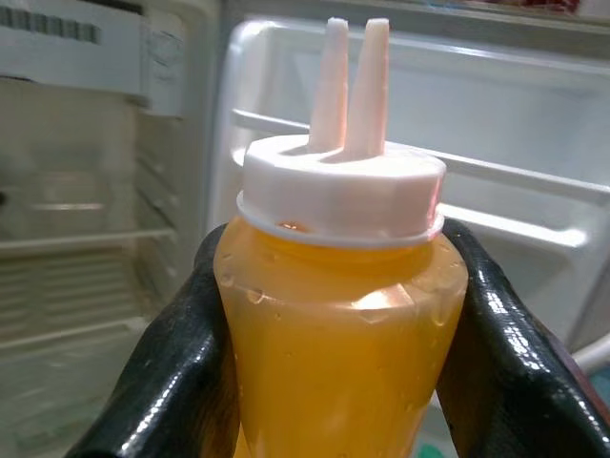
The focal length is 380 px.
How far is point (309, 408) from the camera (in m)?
0.06
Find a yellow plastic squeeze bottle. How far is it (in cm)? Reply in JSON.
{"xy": [341, 277], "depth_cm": 5.9}
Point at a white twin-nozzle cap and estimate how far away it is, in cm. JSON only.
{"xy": [335, 186], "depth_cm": 5.6}
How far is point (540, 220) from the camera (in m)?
0.31
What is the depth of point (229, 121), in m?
0.36
